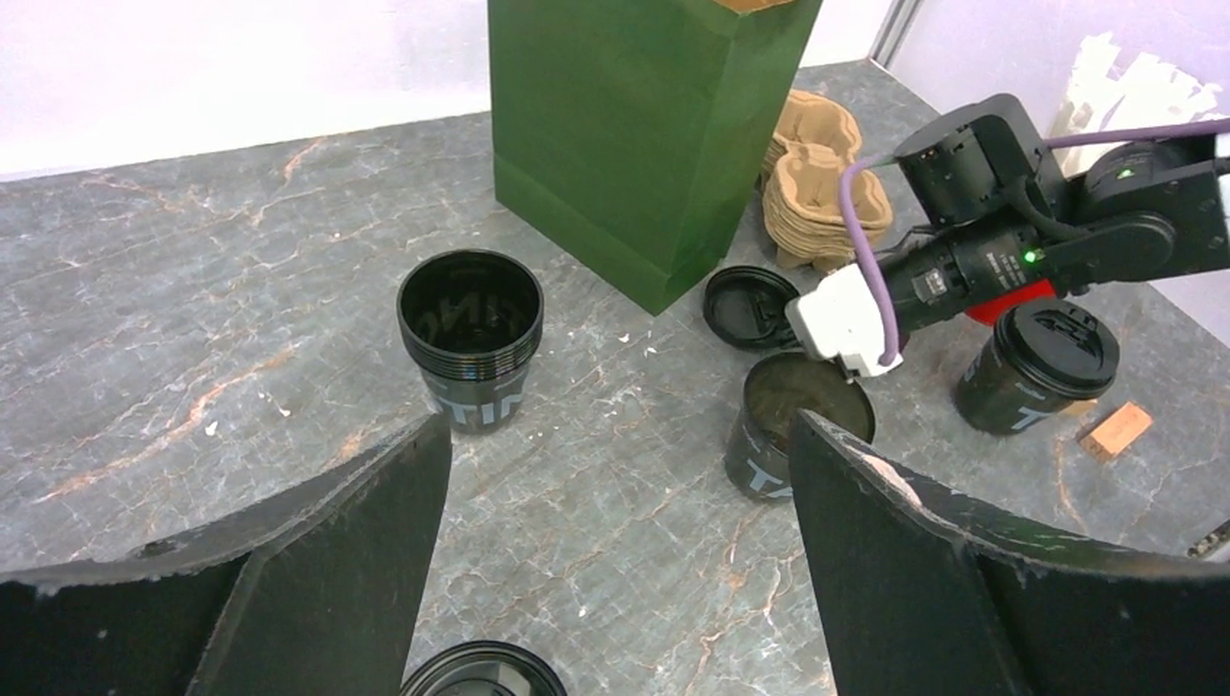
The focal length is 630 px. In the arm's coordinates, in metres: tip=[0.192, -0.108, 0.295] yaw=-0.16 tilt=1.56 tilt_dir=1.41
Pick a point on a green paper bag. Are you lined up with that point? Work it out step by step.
Green paper bag: at (643, 83)
Going straight down, the gripper lands at: (559, 680)
Offset right in the image ≈ 0.027 m
Offset up in the image ≈ 0.317 m
Image right, in the arm's axes = (cos(yaw), sin(yaw)) = (cos(-0.16), sin(-0.16)) = (0.987, -0.159)
Image up, in the arm's axes = (-sin(yaw), cos(yaw)) = (0.159, 0.987)
Move = offset right × image right + offset up × image up = 0.027 × (0.987, -0.159) + 0.317 × (0.159, 0.987) = (0.077, 0.309) m
Goal = tip + move = (0.192, -0.108) + (0.077, 0.309) = (0.269, 0.201) m
Distance to move = √(0.077² + 0.309²) = 0.318 m
Lined up (within 0.02 m)? 0.318 ≥ 0.02, so no
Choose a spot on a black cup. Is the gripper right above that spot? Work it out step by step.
Black cup: at (472, 293)
Going straight down, the gripper lands at: (559, 680)
Offset right in the image ≈ -0.077 m
Offset up in the image ≈ 0.223 m
Image right, in the arm's axes = (cos(yaw), sin(yaw)) = (cos(-0.16), sin(-0.16)) = (0.987, -0.159)
Image up, in the arm's axes = (-sin(yaw), cos(yaw)) = (0.159, 0.987)
Move = offset right × image right + offset up × image up = -0.077 × (0.987, -0.159) + 0.223 × (0.159, 0.987) = (-0.041, 0.232) m
Goal = tip + move = (0.192, -0.108) + (-0.041, 0.232) = (0.151, 0.124) m
Distance to move = √((-0.041)² + 0.232²) = 0.236 m
Lined up (within 0.02 m)? 0.236 ≥ 0.02, so no
